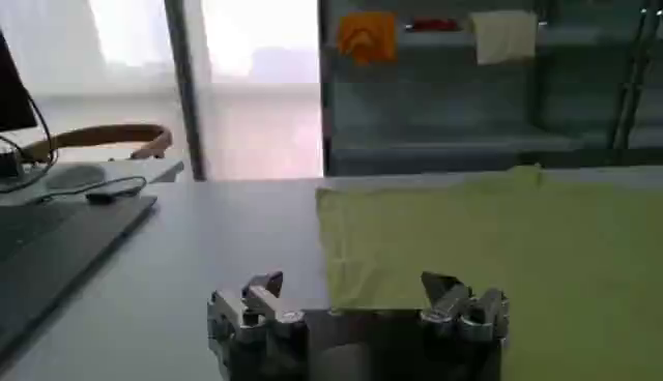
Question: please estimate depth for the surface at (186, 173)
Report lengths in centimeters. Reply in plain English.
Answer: I'd say 185 cm.

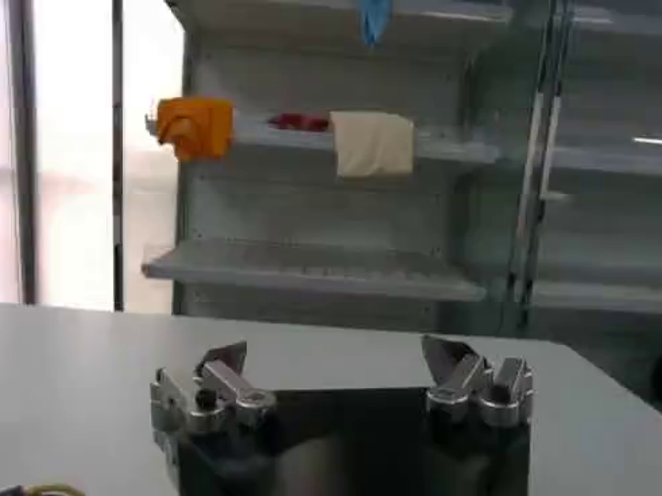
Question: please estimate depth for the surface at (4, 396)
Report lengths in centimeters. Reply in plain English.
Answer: I'd say 38 cm.

